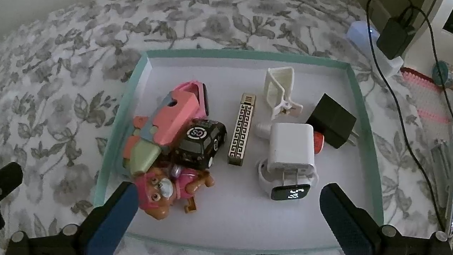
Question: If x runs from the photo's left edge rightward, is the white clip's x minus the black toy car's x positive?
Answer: yes

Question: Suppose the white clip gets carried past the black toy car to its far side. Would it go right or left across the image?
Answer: left

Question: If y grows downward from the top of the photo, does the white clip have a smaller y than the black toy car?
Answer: yes

